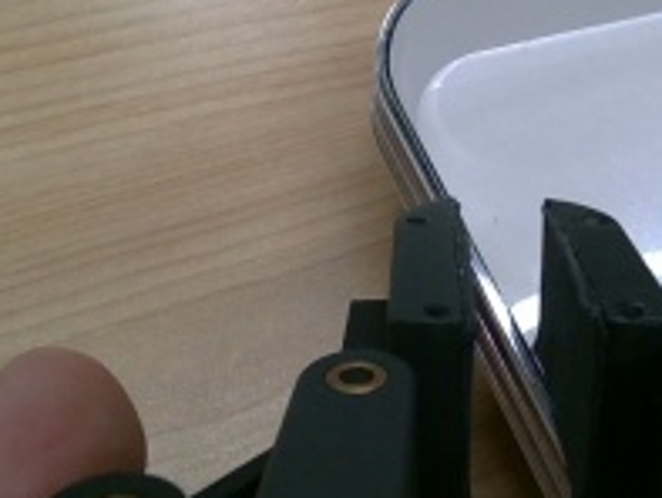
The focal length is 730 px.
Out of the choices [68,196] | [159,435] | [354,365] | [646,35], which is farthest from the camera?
[646,35]

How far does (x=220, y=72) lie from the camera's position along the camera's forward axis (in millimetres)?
164

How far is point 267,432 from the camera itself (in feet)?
0.406

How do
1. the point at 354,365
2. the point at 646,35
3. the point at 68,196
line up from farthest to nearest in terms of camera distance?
the point at 646,35, the point at 68,196, the point at 354,365

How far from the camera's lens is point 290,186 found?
14.9 cm

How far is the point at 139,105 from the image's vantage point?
0.521ft

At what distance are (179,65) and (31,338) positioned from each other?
67 mm

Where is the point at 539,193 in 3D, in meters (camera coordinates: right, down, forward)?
(0.042, -0.011, 0.144)

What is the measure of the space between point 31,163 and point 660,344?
0.124 m

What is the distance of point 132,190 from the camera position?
148 mm

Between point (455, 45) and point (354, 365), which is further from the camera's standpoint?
point (455, 45)

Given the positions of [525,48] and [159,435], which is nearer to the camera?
[159,435]

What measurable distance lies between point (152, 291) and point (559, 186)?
82 millimetres

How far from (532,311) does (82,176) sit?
0.295 feet

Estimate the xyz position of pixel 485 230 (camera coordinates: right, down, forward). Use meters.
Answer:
(0.029, -0.004, 0.135)

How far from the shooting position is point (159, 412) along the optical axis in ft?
0.412

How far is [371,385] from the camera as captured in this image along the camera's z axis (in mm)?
70

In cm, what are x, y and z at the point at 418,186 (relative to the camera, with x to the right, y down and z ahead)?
(1.4, -1.0, 11.1)

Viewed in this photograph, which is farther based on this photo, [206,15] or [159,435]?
[206,15]

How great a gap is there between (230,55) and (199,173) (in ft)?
0.108

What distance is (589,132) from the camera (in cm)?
15.5

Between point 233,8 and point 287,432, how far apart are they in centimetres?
13.3

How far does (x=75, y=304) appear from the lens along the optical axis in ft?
0.444
